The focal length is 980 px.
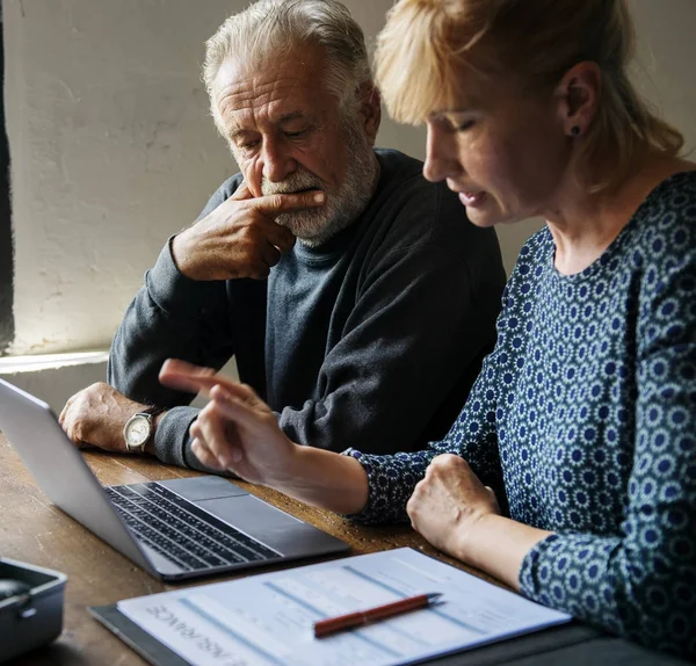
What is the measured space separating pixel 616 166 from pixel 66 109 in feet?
5.46

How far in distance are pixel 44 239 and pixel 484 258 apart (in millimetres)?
1251

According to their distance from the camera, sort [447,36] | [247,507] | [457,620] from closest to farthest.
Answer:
[457,620] < [447,36] < [247,507]

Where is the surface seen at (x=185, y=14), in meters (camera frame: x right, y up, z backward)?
(-0.42, 0.82, -2.53)

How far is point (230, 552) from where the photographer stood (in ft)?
3.57

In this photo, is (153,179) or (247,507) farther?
(153,179)

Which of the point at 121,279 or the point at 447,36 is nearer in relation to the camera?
the point at 447,36

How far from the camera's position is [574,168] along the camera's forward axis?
110cm

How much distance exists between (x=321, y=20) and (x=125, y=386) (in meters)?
0.79

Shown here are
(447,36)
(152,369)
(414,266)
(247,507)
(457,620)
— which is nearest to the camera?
(457,620)

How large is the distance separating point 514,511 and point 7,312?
1590mm

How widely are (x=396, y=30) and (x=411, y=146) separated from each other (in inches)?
74.4

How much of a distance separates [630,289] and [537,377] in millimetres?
199

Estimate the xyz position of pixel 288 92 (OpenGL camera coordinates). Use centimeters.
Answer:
(-10, 42, -170)

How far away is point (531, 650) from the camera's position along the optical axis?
33.3 inches

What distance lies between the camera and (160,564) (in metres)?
1.04

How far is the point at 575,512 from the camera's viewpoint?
1107 mm

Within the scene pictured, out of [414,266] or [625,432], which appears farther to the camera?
[414,266]

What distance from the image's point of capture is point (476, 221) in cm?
118

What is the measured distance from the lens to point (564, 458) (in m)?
1.10

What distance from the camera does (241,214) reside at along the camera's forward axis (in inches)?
70.9

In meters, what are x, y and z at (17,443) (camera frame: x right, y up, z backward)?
(-0.44, -0.15, -1.29)

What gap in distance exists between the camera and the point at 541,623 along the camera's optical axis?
2.94ft
